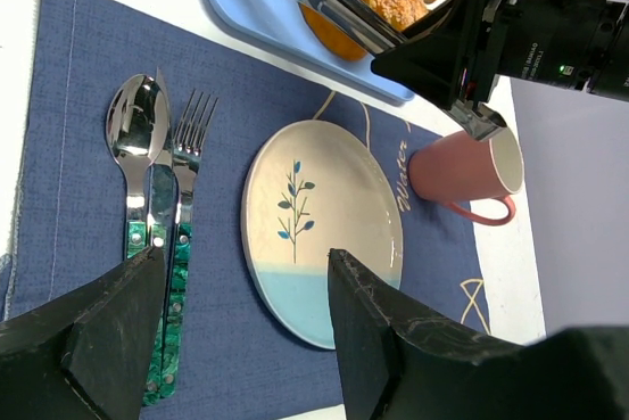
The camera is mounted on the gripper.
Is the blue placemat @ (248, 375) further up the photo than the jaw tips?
no
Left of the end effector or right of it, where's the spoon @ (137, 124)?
left
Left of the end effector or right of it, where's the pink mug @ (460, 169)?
right
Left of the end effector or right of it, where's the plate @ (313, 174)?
right
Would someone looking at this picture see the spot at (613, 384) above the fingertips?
no
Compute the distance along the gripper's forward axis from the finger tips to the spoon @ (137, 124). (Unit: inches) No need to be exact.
6 in
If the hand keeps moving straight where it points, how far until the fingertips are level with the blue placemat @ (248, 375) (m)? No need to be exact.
0.03 m
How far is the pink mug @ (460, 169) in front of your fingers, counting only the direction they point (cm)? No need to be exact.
25 cm
